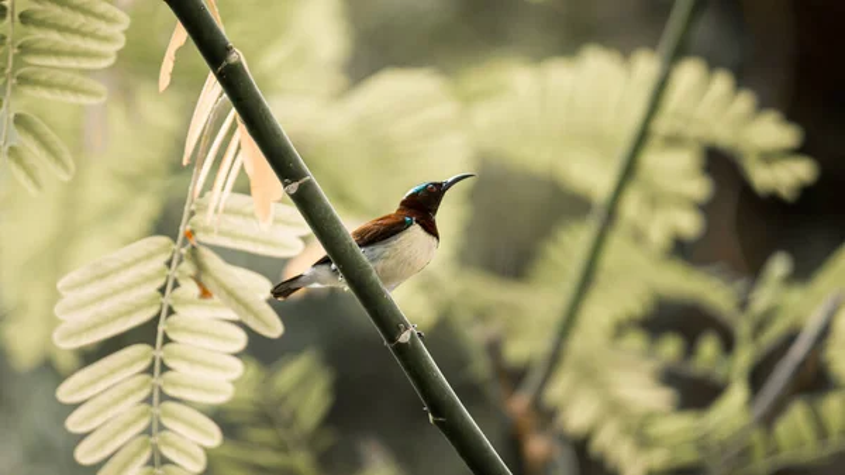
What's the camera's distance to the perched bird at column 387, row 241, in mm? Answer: 471
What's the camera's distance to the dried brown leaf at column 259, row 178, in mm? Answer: 414
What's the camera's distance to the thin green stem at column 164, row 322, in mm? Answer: 465
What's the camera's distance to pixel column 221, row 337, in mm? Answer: 472
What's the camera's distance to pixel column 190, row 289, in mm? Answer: 465
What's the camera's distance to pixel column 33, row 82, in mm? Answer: 450
